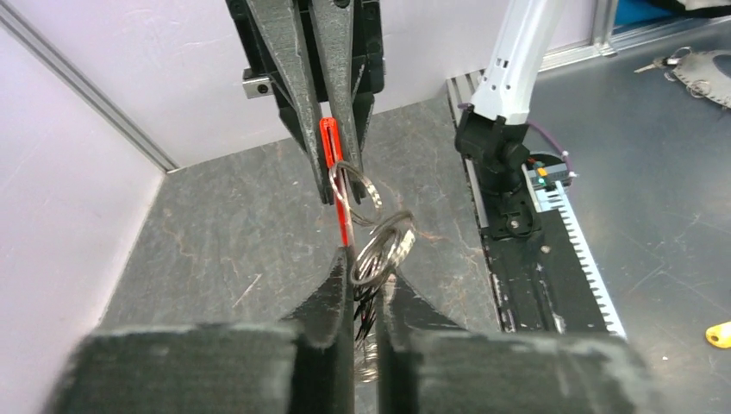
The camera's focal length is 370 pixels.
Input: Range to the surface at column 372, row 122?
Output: ~789 millimeters.
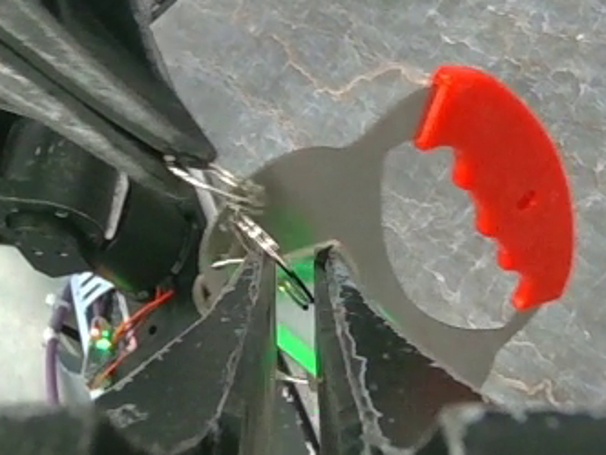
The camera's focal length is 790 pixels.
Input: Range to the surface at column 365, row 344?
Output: ~98 millimeters.
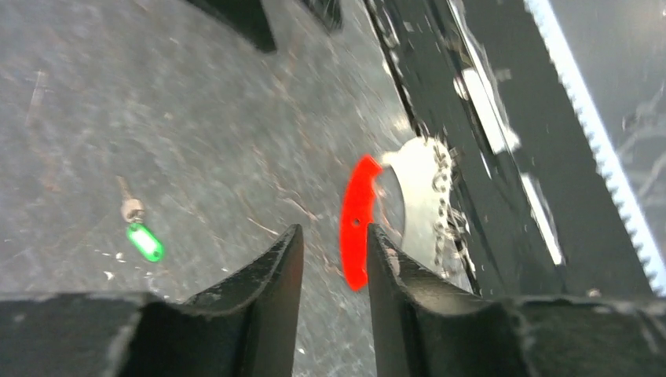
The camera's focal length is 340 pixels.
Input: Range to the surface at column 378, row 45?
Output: ~298 millimeters.
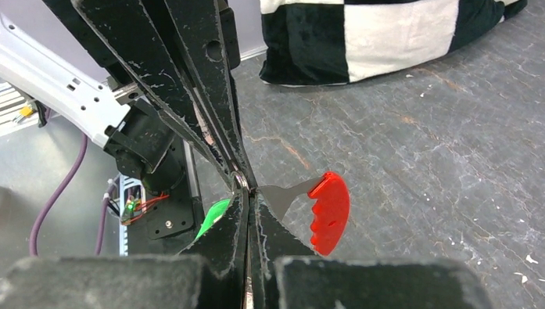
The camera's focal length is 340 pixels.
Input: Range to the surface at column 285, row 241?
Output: ~88 millimeters.
